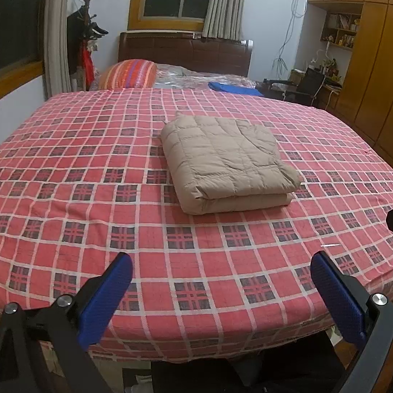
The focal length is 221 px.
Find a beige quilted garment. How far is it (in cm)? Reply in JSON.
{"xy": [227, 163], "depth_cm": 38.8}
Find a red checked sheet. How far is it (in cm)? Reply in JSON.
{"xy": [77, 175], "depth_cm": 41.6}
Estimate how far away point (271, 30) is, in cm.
241.4
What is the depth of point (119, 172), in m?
0.449
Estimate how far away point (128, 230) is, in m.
0.338
